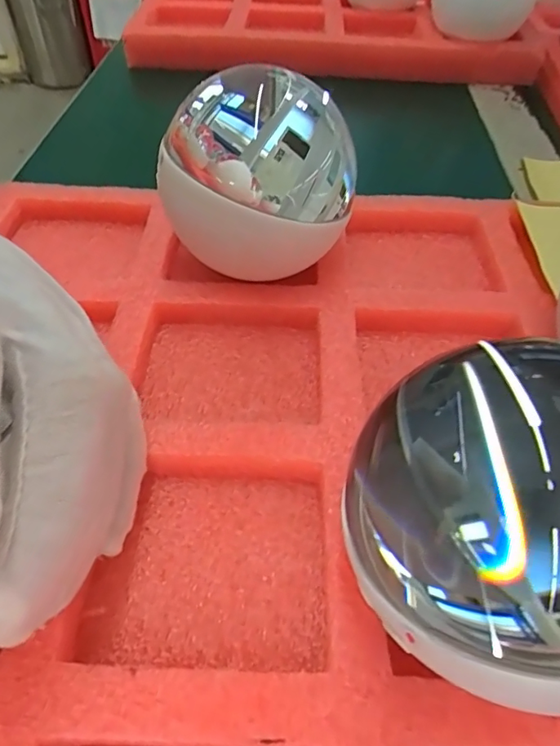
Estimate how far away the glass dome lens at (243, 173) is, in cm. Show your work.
Edge pixels: (255, 64), (255, 281)
True size ≈ 8.0 cm
Size in the image = 281 - 64 = 217 px
Focal length ≈ 500 px
Depth = focal length × true size / size in the image = 500 × 8.0 / 217 = 18.4 cm
